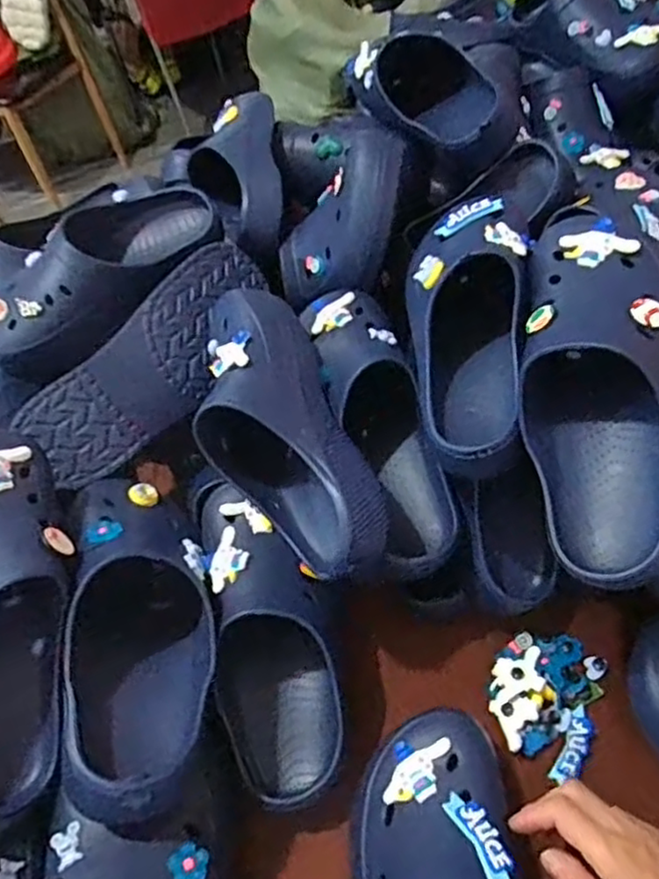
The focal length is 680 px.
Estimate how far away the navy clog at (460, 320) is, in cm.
55.8
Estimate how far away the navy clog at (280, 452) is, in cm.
55.6
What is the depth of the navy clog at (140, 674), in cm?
50.6
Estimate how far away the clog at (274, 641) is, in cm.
53.7
